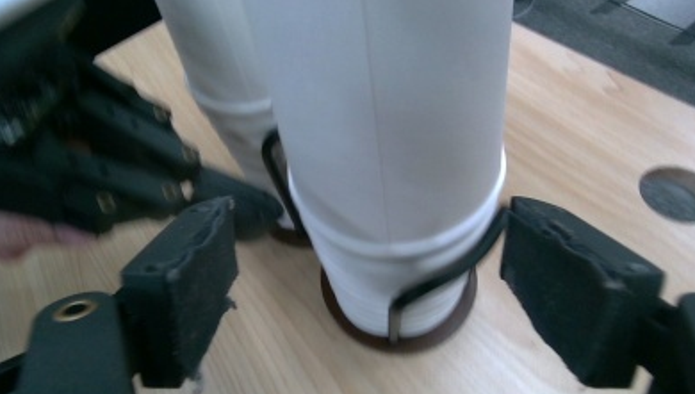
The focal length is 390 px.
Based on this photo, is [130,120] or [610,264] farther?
[130,120]

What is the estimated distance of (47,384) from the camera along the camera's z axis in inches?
1.89

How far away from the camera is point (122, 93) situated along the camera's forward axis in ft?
0.54

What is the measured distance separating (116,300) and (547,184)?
0.31m

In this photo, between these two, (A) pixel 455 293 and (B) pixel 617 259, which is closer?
(B) pixel 617 259

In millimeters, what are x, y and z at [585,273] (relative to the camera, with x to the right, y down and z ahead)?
(42, 14, 69)

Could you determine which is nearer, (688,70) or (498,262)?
(498,262)

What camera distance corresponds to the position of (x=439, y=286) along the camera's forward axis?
0.17m

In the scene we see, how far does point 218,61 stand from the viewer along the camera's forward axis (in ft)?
0.57

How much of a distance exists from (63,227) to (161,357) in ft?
0.33

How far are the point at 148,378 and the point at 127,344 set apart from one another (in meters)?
0.01

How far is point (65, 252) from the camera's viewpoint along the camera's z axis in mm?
330

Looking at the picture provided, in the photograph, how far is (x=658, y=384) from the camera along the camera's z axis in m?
0.07

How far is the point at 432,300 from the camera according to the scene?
19.8 centimetres

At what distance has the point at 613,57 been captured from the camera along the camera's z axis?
1.23m

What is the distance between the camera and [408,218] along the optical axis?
140 millimetres

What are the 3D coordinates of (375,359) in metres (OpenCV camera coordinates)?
(0.018, 0.106, 0.254)

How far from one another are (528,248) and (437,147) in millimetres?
45

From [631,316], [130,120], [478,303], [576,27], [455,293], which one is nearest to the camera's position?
[631,316]

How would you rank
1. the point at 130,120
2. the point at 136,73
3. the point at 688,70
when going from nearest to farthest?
1. the point at 130,120
2. the point at 136,73
3. the point at 688,70

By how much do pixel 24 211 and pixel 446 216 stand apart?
14.9cm

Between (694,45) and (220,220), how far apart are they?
164.0 centimetres

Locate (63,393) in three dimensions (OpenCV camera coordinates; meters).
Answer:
(-0.036, 0.025, 0.047)
